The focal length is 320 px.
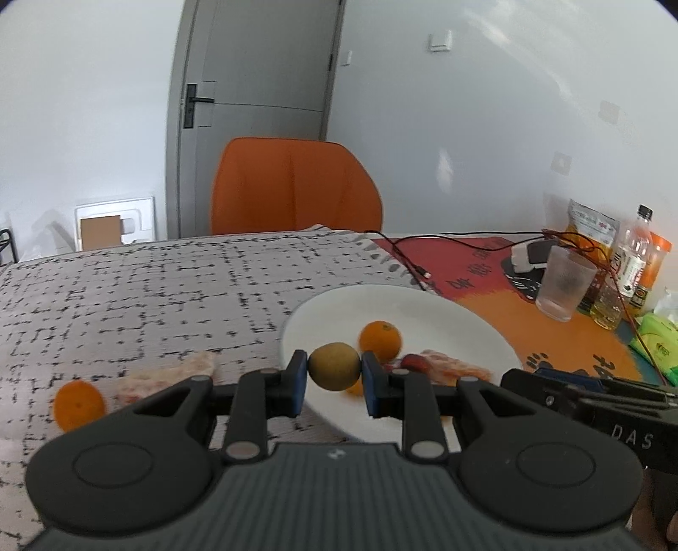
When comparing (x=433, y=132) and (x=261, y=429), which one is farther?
(x=433, y=132)

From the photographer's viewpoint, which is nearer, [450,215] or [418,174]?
[450,215]

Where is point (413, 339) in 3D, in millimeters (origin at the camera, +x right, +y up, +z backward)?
(75, -54, -296)

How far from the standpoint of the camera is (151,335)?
0.827 feet

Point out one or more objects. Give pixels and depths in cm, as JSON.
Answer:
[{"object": "orange chair", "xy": [297, 191], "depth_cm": 80.0}, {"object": "white plate", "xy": [407, 305], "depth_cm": 31.6}, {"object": "yellow-green round fruit", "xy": [334, 367], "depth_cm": 13.6}, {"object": "snack bag", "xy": [591, 225], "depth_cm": 51.4}]

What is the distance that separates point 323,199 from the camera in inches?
32.46

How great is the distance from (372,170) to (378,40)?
645 millimetres

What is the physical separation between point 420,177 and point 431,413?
111.7 cm

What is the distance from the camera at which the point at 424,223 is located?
108.5 centimetres

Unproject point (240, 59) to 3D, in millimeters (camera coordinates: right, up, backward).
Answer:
(-485, 1131, -1242)

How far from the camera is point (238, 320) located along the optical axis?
0.299m

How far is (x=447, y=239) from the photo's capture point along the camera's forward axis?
66.1cm

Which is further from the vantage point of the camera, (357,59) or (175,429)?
(357,59)

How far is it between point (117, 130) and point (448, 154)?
4.872 feet

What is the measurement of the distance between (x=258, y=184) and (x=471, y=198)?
626 millimetres

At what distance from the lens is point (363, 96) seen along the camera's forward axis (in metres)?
1.295

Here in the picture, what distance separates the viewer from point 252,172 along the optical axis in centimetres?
69.0

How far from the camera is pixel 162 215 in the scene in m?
1.442
